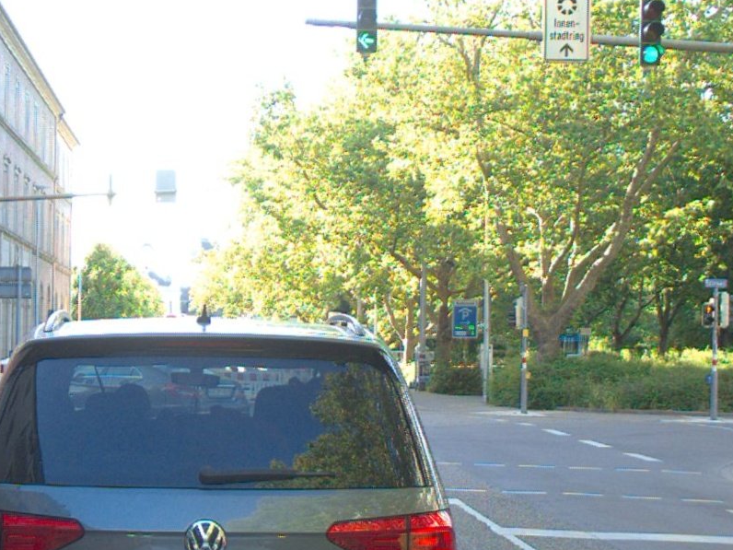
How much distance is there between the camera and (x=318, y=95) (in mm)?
68417

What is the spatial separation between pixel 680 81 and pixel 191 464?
130 ft

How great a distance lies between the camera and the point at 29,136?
221ft

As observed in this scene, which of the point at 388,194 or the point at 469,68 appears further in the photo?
the point at 388,194

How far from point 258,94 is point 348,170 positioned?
7.12 metres

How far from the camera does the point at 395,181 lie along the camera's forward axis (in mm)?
59753

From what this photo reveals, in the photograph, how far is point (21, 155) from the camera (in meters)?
64.2

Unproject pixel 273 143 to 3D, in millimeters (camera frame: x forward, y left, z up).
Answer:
(62657, 3903, 5273)

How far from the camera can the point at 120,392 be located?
14.7 ft

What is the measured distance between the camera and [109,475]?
4355 millimetres

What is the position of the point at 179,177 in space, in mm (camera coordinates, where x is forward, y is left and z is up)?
(40374, 5099, 2550)

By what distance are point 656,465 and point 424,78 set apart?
67.8 feet

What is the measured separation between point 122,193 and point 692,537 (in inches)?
1123

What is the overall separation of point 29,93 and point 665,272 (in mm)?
28932

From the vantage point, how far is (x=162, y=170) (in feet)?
132

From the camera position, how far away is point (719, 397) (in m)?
41.4

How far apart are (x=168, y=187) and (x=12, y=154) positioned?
23.0 meters

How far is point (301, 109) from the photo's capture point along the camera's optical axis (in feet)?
213

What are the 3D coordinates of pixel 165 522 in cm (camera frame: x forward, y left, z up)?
(428, 59, -69)
